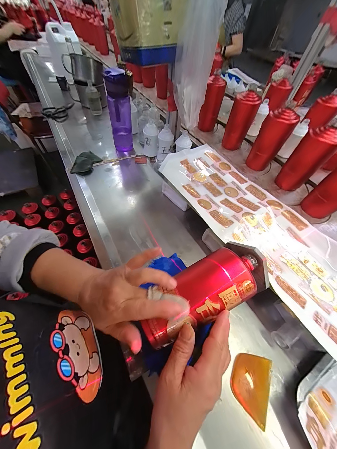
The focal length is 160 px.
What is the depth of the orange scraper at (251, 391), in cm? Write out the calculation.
Opposite edges: (265, 357), (259, 428)
Real span: about 11.7 cm
Apparent span = sqrt((265 - 259)^2 + (428 - 357)^2) = 71 px
Distance = focal length * real span / apparent span = 160 * 11.7 / 71 = 26.4 cm
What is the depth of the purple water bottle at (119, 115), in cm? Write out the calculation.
Opposite edges: (114, 68), (127, 152)
Real span: about 29.7 cm
Apparent span = sqrt((127 - 114)^2 + (152 - 68)^2) = 85 px
Distance = focal length * real span / apparent span = 160 * 29.7 / 85 = 55.9 cm
